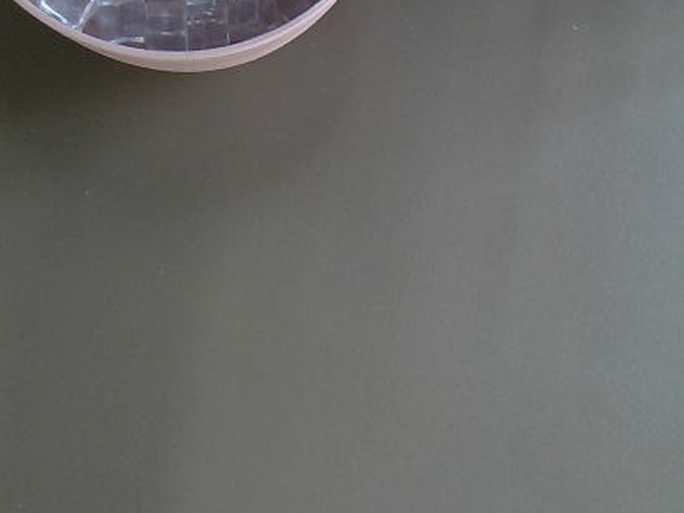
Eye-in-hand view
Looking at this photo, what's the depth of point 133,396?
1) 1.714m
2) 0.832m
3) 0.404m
3)
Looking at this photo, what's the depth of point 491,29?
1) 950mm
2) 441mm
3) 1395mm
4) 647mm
2)
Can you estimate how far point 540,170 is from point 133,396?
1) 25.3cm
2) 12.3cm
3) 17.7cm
1)
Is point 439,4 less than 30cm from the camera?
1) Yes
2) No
2)
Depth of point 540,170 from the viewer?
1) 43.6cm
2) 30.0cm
1)
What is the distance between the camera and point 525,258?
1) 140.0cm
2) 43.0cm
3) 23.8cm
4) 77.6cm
2)
